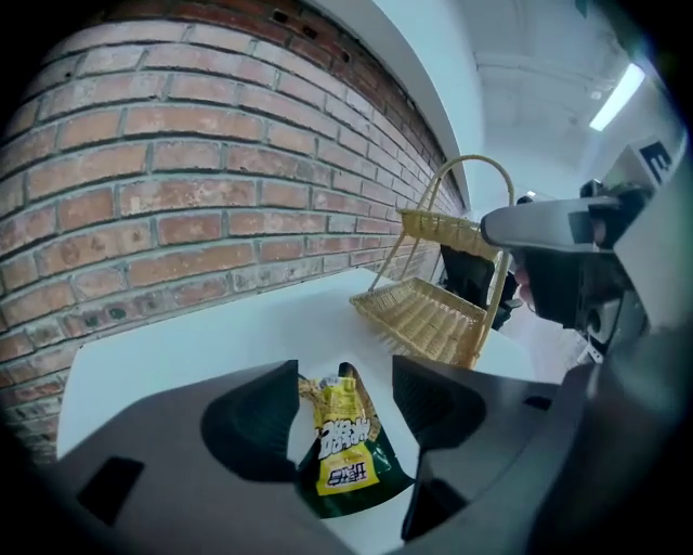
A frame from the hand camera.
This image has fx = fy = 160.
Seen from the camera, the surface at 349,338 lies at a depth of 10.8 in.
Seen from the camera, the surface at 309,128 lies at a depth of 10.6 in.
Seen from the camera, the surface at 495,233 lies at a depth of 3.4 in.
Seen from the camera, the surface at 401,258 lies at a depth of 35.3 in.
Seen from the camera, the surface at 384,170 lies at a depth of 19.7 in.
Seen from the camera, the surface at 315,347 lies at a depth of 9.7 in.
